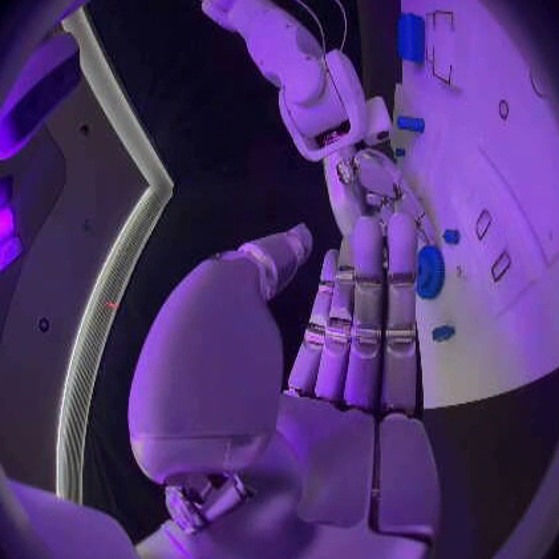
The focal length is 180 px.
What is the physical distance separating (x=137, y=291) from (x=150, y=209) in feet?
1.813

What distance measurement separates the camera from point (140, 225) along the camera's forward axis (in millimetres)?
1134

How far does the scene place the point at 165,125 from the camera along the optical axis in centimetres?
101.7

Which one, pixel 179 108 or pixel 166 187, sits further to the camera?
pixel 166 187

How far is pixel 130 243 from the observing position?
1.077 metres

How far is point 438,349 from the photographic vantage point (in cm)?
17.5

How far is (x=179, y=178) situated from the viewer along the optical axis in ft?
4.286

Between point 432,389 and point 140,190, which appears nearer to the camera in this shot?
point 432,389

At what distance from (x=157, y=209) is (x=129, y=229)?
26.7cm

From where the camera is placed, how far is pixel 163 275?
0.982 m

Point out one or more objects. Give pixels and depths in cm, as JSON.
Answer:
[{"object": "disc", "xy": [430, 272], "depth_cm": 19.6}]

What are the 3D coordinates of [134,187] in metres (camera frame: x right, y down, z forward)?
(-1.147, -0.599, 1.097)

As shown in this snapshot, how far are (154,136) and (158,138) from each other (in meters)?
0.048

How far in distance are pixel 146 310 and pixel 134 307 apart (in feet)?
0.512

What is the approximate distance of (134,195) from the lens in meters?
1.103

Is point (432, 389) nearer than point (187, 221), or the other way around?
point (432, 389)

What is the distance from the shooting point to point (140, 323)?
915 millimetres

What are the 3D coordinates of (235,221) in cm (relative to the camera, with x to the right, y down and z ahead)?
(-23.8, -25.6, 95.0)
